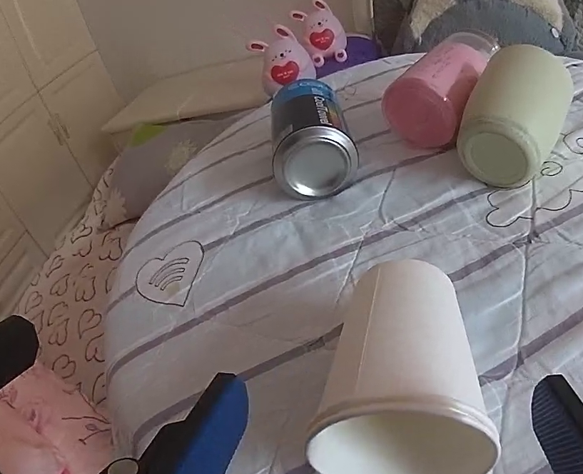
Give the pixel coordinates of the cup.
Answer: [407, 385]
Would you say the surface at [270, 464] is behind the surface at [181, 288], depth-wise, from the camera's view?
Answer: No.
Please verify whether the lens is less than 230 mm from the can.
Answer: No.
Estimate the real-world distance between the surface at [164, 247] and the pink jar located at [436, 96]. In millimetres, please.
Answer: 247 mm.
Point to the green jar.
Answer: [514, 113]
